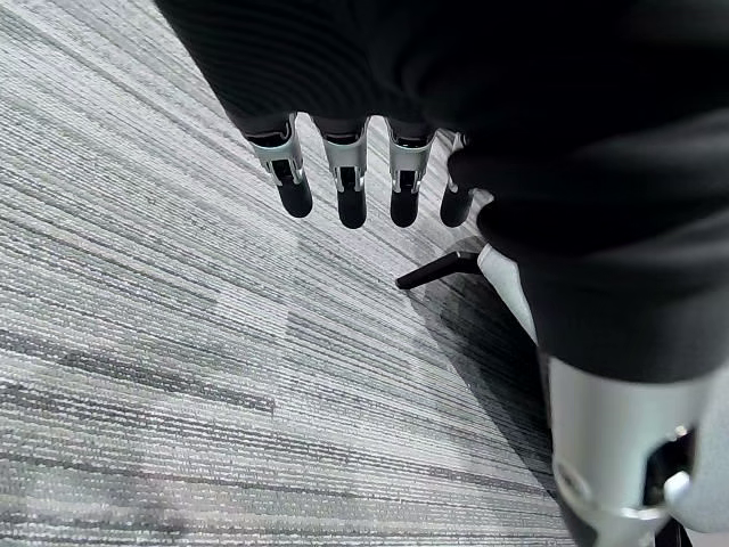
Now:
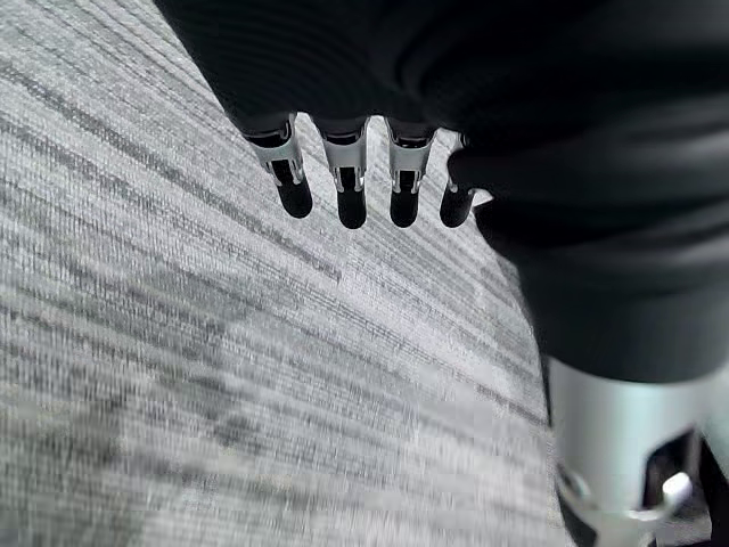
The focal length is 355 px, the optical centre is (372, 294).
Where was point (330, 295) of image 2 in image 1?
[265, 431]
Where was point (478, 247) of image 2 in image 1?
[405, 321]
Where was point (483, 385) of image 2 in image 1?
[433, 466]
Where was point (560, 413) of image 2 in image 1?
on the gripper
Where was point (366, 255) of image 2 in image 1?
[297, 371]
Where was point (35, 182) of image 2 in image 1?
out of view
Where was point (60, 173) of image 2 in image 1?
out of view
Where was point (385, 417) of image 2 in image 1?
out of view
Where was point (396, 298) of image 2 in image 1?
[334, 405]
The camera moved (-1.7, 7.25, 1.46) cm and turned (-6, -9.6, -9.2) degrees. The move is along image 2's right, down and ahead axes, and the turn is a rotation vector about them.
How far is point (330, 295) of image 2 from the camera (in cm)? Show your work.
Same point in image 1: (265, 431)
Lens distortion: small
Corrected for the turn = (265, 431) rotated by (6, 9.6, 9.2) degrees = (313, 373)
Shift in y = 373 - 295 = 78 px
Pixels from centre = 373 - 294 = 79 px
Depth = (focal length × move down - pixels from centre × move ahead) / shift = (355 × 7.25 - 79 × 1.46) / 78 = (2573.75 - 115.34) / 78 = 2458.41 / 78 = 31.5 cm
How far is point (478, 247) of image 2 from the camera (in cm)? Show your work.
Same point in image 1: (405, 321)
Lens distortion: small
Corrected for the turn = (405, 321) rotated by (6, 9.6, 9.2) degrees = (464, 294)
Shift in y = 294 - 247 = 47 px
Pixels from centre = 294 - 294 = 0 px
Depth = (focal length × move down - pixels from centre × move ahead) / shift = (355 × 7.25 - 0 × 1.46) / 47 = (2573.75 - 0) / 47 = 2573.75 / 47 = 54.8 cm
